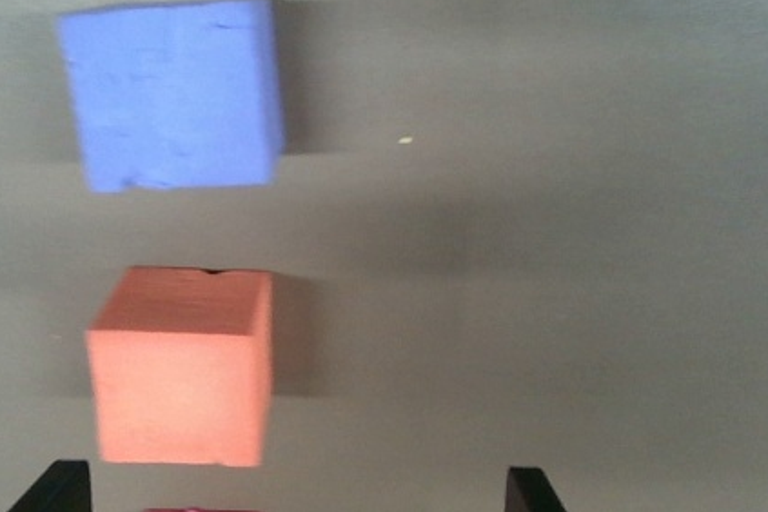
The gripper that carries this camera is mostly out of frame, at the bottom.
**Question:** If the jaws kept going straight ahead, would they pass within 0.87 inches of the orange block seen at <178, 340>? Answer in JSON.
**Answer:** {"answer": false}

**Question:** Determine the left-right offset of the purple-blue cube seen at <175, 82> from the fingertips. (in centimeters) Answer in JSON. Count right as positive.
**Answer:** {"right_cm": -4.4}

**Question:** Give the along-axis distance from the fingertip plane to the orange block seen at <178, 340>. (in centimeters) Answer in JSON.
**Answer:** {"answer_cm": 9.7}

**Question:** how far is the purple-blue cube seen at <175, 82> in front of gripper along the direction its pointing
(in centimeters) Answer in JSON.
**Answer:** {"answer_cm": 7.1}

